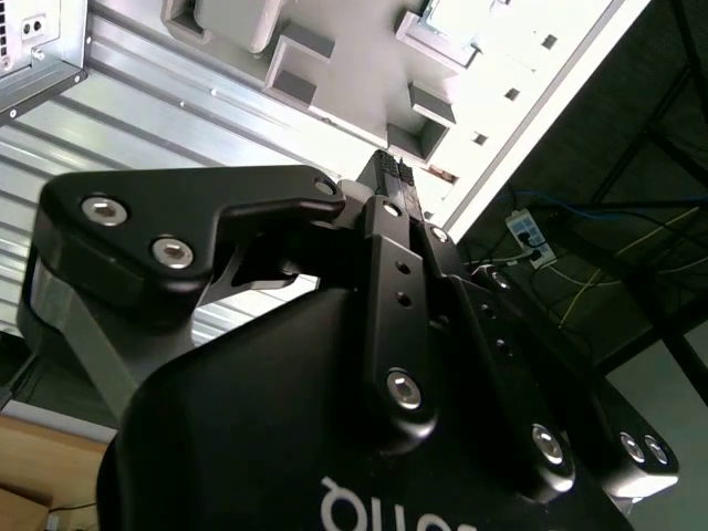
Q1. I want the one farther from the camera, the spot at [178, 383] or the spot at [202, 208].
A1. The spot at [202, 208], I'd say.

Q2. Which is further off, the spot at [706, 165] or the spot at [280, 72]?
A2. I think the spot at [706, 165].

Q3. Compared with the spot at [24, 76], is the spot at [306, 330] closer to the camera? Reply YES or NO.
A3. YES

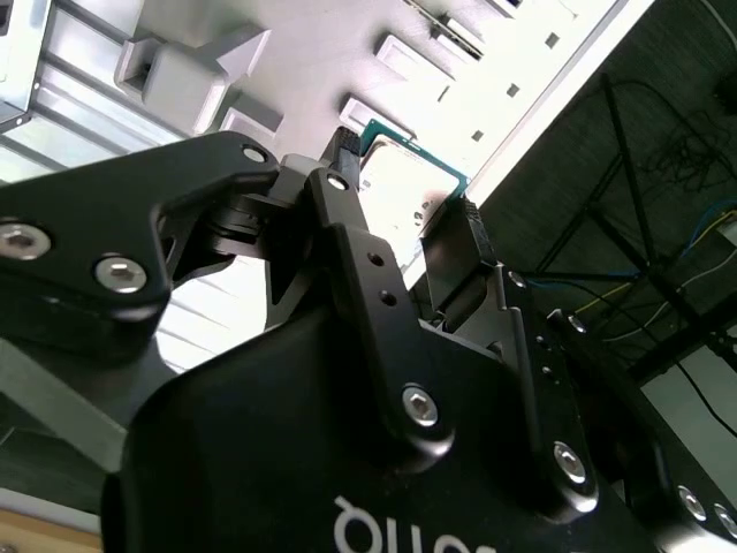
Q4. I want the one farther from the camera, the spot at [39, 63] or the spot at [255, 275].
A4. The spot at [255, 275], I'd say.

Q5. Which is further off, the spot at [233, 468] or the spot at [172, 89]?
A5. I think the spot at [172, 89].

Q6. Compared with the spot at [586, 255], is the spot at [134, 189] closer to the camera? Reply YES or NO.
A6. YES

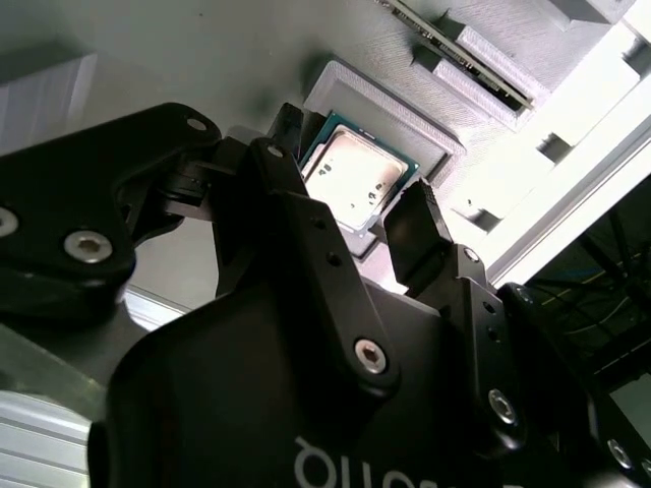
Q7. I want the one farther from the camera, the spot at [81, 264] or the spot at [467, 56].
A7. The spot at [467, 56], I'd say.

Q8. Which is further off, the spot at [558, 473] or the spot at [386, 103]?
A8. I think the spot at [386, 103].

Q9. Compared with the spot at [444, 306], is the spot at [489, 397] closer to the camera? Reply YES or NO.
A9. YES

